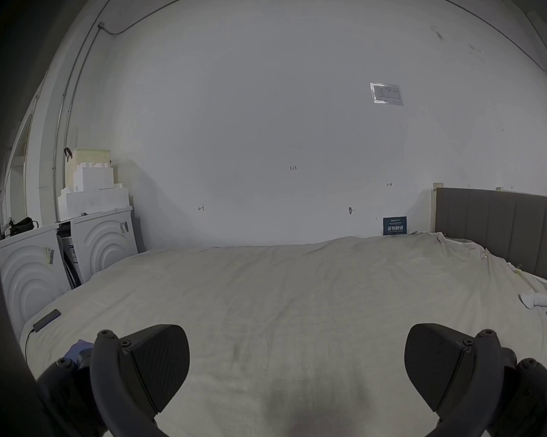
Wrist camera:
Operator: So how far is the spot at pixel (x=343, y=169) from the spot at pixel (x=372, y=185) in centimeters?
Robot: ~20.9cm.
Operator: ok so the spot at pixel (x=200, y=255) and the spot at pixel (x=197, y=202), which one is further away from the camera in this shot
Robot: The spot at pixel (x=197, y=202).
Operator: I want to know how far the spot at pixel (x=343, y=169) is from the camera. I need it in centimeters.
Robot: ~111.1cm.
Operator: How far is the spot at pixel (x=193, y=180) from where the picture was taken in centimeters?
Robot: ~126.3cm.
